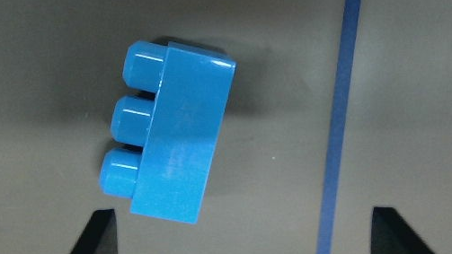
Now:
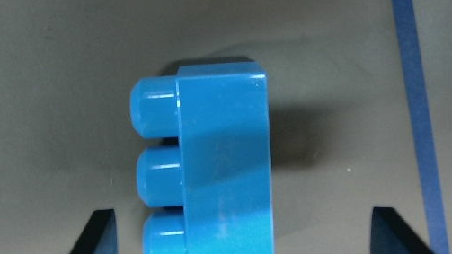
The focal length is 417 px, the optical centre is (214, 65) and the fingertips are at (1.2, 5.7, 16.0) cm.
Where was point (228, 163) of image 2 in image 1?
[188, 122]
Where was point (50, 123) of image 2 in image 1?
[52, 54]
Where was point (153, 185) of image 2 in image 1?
[124, 124]
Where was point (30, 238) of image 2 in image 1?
[4, 142]
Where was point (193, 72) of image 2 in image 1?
[181, 47]
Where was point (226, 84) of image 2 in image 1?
[204, 63]
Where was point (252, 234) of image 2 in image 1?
[190, 181]
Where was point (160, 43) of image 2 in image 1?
[159, 18]
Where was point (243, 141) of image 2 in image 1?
[205, 109]
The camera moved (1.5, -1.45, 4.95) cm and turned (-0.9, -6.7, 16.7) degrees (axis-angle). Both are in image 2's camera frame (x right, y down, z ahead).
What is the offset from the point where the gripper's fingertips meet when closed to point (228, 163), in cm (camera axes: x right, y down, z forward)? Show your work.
In image 1: (188, 122)
Lens distortion: small
Corrected for the turn = (188, 122) rotated by (0.9, 6.7, -16.7) degrees = (253, 114)
Parallax in y = 114 - 163 = -49 px
Pixels from centre = 114 - 65 = 49 px
Depth = (focal length * move down - pixels from centre * move ahead) / parallax = (417 * (-1.45) - 49 * 4.95) / (-49) = (-604.65 - 242.55) / (-49) = -847.2 / (-49) = 17.3 cm
Right of the camera = (x - centre x) * depth / focal length = (228 - 214) * 17.3 / 417 = 0.6 cm
Down from the camera = (y - centre y) * depth / focal length = (163 - 65) * 17.3 / 417 = 4.1 cm
From the fingertips = (right, down, depth) - fingertips = (0.6, 4.1, 17.3) - (1.2, 5.7, 16.0) = (-0.6, -1.6, 1.3) cm
If I closed now, would that point be between the fingertips? maybe
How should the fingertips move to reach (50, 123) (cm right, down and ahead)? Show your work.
In image 1: (52, 54)
Lens distortion: small
Corrected for the turn = (52, 54) rotated by (0.9, 6.7, -16.7) degrees = (108, 86)
Parallax in x = 108 - 50 = 58 px
Pixels from centre = 108 - 214 = -106 px
Depth = (focal length * move right - pixels from centre * move ahead) / parallax = (417 * 1.5 - (-106) * 4.95) / 58 = (625.5 - (-524.7)) / 58 = 1150.2 / 58 = 19.8 cm
Right of the camera = (x - centre x) * depth / focal length = (50 - 214) * 19.8 / 417 = -7.8 cm
Down from the camera = (y - centre y) * depth / focal length = (123 - 65) * 19.8 / 417 = 2.8 cm
From the fingertips = (right, down, depth) - fingertips = (-7.8, 2.8, 19.8) - (1.2, 5.7, 16.0) = (-9.0, -2.9, 3.8) cm
If I closed now, would that point be between the fingertips? no
